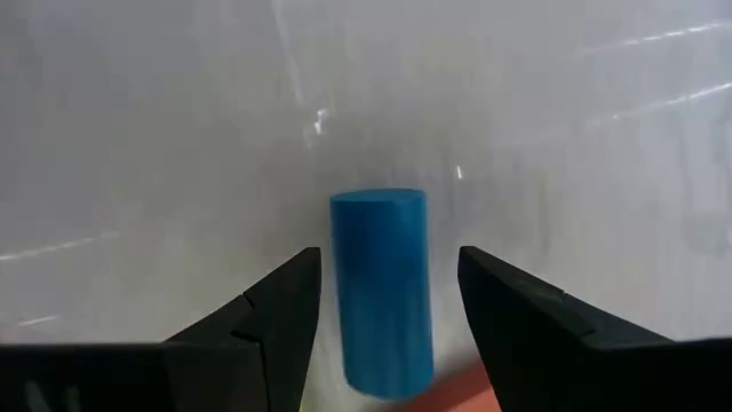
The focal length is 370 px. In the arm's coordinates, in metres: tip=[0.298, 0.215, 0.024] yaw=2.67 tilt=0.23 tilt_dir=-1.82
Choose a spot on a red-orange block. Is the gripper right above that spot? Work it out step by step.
Red-orange block: at (463, 395)
Spot straight below the gripper: (399, 268)
Offset right in the picture ≈ 0.025 m
Offset up in the picture ≈ -0.054 m
Picture right, in the arm's axes = (cos(yaw), sin(yaw)) = (cos(2.67), sin(2.67)) = (-0.891, 0.454)
Picture up, in the arm's axes = (-sin(yaw), cos(yaw)) = (-0.454, -0.891)
Move = offset right * picture right + offset up * picture up = 0.025 * (-0.891, 0.454) + (-0.054) * (-0.454, -0.891) = (0.002, 0.059) m
New position = tip + move = (0.298, 0.215) + (0.002, 0.059) = (0.300, 0.274) m
Distance to move = sqrt(0.002^2 + 0.059^2) = 0.059 m
Lined up (within 0.02 m)? 0.059 >= 0.02, so no
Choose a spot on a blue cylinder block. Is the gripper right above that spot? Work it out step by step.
Blue cylinder block: at (381, 286)
Spot straight below the gripper: (399, 268)
Offset right in the picture ≈ -0.004 m
Offset up in the picture ≈ -0.005 m
Picture right, in the arm's axes = (cos(yaw), sin(yaw)) = (cos(2.67), sin(2.67)) = (-0.891, 0.454)
Picture up, in the arm's axes = (-sin(yaw), cos(yaw)) = (-0.454, -0.891)
Move = offset right * picture right + offset up * picture up = -0.004 * (-0.891, 0.454) + (-0.005) * (-0.454, -0.891) = (0.006, 0.003) m
New position = tip + move = (0.298, 0.215) + (0.006, 0.003) = (0.304, 0.218) m
Distance to move = sqrt(0.006^2 + 0.003^2) = 0.007 m
Lined up (within 0.02 m)? 0.007 < 0.02, so yes
